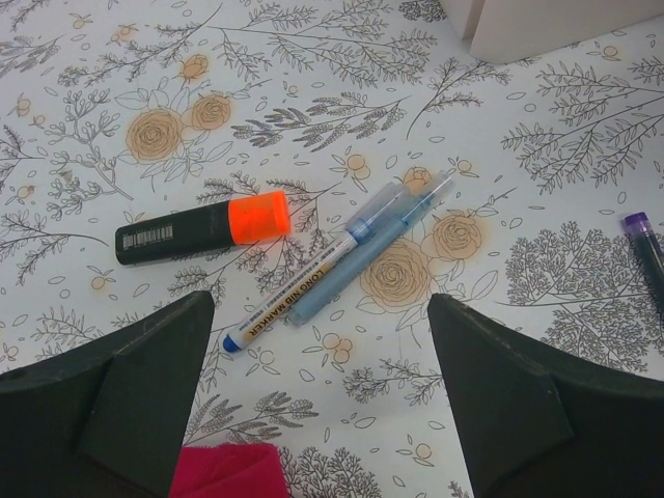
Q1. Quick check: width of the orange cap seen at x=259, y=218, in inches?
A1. 1.3 inches

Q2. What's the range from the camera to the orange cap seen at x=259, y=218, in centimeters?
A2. 22.9 centimeters

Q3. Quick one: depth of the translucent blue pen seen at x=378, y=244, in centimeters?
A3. 22.3 centimeters

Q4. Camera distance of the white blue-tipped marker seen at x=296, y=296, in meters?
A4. 0.223 meters

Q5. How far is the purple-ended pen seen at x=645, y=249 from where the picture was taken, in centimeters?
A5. 20.9 centimeters

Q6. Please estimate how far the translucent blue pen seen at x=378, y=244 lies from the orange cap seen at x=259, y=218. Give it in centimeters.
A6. 6.8 centimeters

